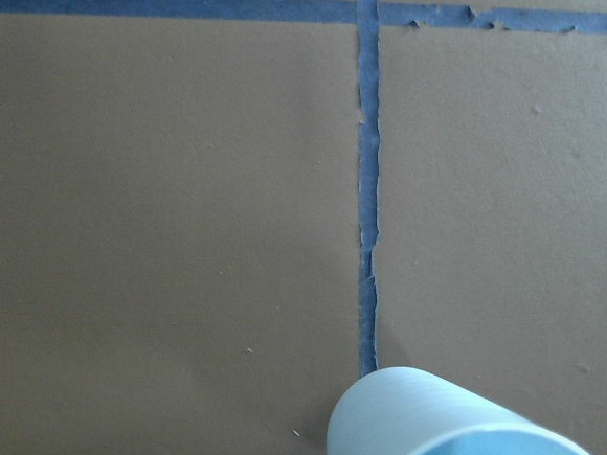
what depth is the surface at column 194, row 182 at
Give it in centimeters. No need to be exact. It's 20 cm away.
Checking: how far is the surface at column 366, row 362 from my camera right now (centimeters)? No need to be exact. That's 22 cm.
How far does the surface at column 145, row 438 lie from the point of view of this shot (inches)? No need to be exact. 8 in, roughly.
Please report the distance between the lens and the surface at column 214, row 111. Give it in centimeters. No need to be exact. Somewhere near 20 cm.
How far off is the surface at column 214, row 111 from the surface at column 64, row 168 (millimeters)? Around 65 mm.
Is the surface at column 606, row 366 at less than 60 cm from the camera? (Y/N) Y.
